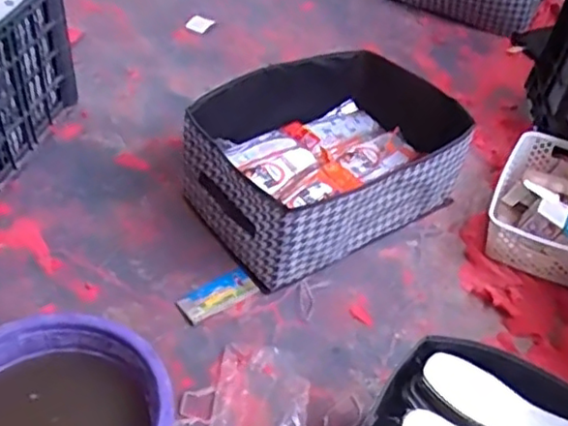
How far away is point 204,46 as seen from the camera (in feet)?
5.041

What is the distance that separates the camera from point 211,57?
1.519 meters

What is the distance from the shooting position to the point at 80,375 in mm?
861

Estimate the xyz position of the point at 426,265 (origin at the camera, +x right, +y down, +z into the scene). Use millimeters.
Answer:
(244, 91, 1134)

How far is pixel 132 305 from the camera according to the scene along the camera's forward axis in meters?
1.042

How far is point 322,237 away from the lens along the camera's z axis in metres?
1.006

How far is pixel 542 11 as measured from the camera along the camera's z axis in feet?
5.772

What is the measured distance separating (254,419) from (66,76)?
2.566 feet

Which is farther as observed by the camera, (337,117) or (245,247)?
(337,117)

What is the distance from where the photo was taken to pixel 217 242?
1138 mm

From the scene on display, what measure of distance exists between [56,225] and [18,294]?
0.165m

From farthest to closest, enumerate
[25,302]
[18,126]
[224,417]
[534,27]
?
[534,27] > [18,126] > [25,302] > [224,417]

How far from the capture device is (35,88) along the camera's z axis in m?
1.229

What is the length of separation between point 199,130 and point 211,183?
9.4 cm

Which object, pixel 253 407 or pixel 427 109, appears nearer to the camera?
pixel 253 407

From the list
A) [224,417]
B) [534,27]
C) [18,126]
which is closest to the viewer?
[224,417]

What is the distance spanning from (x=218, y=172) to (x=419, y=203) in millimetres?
358

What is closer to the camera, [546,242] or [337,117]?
[546,242]

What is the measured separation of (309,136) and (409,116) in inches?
7.74

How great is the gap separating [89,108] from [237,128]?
39.1 cm

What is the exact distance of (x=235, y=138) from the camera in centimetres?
119.1

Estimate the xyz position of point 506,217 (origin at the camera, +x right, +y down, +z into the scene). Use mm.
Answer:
(396, 8, 1171)

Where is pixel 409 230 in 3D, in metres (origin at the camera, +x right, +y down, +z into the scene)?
(0.225, 0.032, 1.182)
